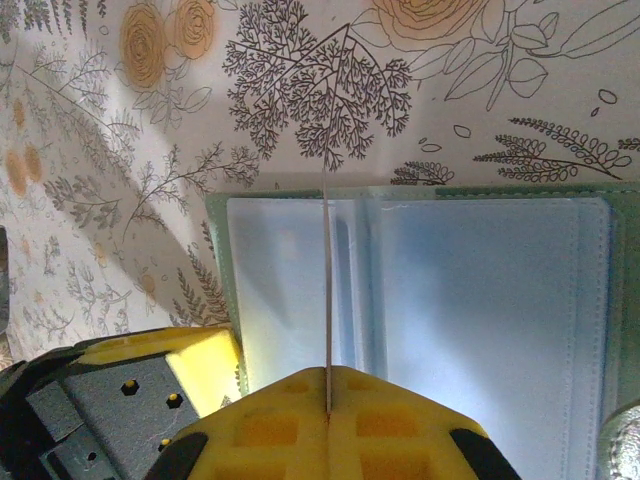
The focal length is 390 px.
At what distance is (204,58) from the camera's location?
0.168 meters

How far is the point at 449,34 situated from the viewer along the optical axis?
11.0cm

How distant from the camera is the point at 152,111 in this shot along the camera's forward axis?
19.7 cm

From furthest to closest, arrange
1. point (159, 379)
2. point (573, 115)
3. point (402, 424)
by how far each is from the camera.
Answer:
point (159, 379), point (573, 115), point (402, 424)

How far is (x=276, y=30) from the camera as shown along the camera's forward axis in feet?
0.472

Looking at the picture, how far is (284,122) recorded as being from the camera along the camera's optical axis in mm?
150

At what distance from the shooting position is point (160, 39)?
18.2 centimetres

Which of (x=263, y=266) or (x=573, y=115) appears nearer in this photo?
(x=573, y=115)

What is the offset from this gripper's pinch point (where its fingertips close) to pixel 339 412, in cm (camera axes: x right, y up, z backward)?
(0.2, 0.5, 2.4)

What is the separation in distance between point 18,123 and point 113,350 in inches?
9.54

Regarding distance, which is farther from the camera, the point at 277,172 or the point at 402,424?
the point at 277,172

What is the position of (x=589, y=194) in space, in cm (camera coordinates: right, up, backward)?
(6.7, 1.1, -9.7)

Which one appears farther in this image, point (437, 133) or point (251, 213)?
point (251, 213)

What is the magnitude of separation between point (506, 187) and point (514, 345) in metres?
0.044

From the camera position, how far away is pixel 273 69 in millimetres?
148

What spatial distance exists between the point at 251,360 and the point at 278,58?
0.415 ft

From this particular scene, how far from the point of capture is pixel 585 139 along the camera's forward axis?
0.097 meters

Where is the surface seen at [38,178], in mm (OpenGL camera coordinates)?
(-220, 47, -298)

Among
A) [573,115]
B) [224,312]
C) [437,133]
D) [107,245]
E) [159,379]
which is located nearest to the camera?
[573,115]

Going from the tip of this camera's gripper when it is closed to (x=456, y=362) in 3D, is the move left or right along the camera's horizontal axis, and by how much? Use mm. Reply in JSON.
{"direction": "right", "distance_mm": 38}

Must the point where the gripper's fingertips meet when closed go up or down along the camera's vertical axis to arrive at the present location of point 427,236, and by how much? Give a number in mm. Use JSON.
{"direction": "up", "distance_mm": 37}

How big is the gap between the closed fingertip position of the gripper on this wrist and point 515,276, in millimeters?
57

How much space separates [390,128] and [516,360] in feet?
0.256

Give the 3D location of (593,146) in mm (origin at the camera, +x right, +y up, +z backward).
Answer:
(67, 23, -96)

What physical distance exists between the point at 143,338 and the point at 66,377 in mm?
43

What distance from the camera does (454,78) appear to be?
0.366 ft
